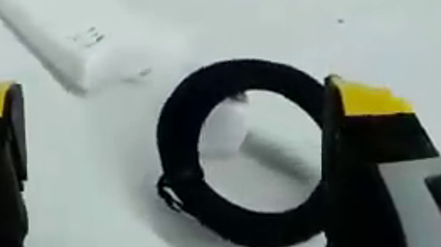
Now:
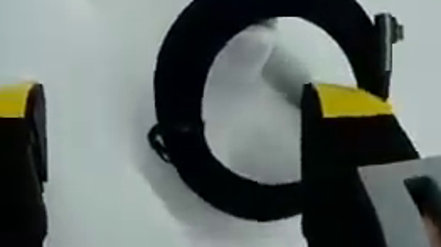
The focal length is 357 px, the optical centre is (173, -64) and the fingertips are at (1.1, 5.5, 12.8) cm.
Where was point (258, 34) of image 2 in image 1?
[237, 110]
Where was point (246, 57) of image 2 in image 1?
[229, 131]
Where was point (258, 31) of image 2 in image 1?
[237, 106]
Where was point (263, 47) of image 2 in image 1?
[241, 125]
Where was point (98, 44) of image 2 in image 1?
[94, 138]
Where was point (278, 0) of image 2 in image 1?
[252, 75]
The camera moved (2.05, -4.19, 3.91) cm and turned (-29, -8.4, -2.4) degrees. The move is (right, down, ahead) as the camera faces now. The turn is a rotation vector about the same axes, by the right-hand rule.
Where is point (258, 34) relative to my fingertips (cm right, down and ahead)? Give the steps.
In image 1: (237, 110)
Lens distortion: too large to triangulate
Depth by eye ≈ 13.6 cm
Right of the camera ≈ 3.4 cm
Down from the camera ≈ 3.9 cm
From the fingertips = (right, down, depth) - fingertips = (3.4, 3.9, 13.6) - (1.1, 5.5, 12.8) = (2.3, -1.6, 0.8) cm
Would the fingertips close on that exact spot? maybe
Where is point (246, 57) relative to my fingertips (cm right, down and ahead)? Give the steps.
In image 1: (229, 131)
Lens distortion: too large to triangulate
Depth by eye ≈ 14.3 cm
Right of the camera ≈ 3.1 cm
Down from the camera ≈ 5.2 cm
From the fingertips = (right, down, depth) - fingertips = (3.1, 5.2, 14.3) - (1.1, 5.5, 12.8) = (2.0, -0.3, 1.5) cm
Would the fingertips close on that exact spot? no
